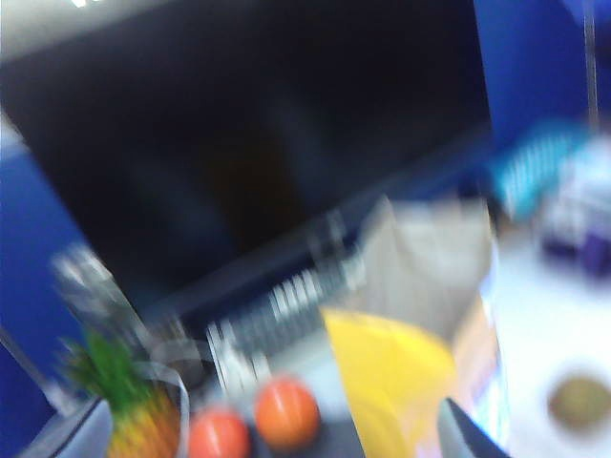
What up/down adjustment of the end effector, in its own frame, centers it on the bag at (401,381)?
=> 0.16 m down
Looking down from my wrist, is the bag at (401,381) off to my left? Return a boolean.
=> False
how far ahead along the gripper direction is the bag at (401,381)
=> Roughly 0.15 m
